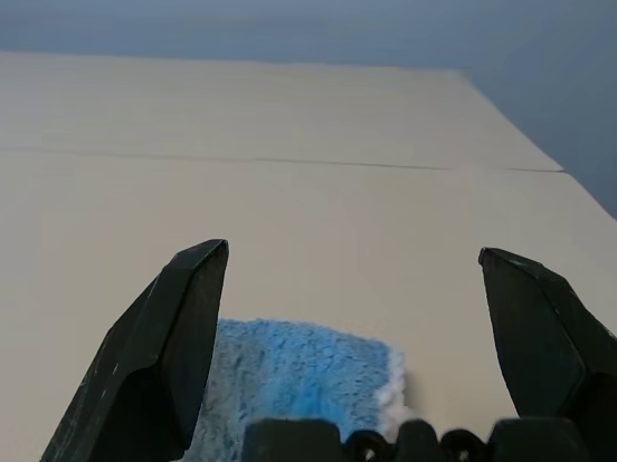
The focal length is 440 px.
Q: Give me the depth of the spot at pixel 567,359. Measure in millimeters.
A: 81 mm
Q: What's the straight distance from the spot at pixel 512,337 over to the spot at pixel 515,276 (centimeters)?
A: 1.5 cm
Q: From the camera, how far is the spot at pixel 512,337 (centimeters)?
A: 10.3 cm
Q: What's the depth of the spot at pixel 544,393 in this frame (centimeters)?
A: 8.8 cm
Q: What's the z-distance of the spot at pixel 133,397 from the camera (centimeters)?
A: 7.4 cm
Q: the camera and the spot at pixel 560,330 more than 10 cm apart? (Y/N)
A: N
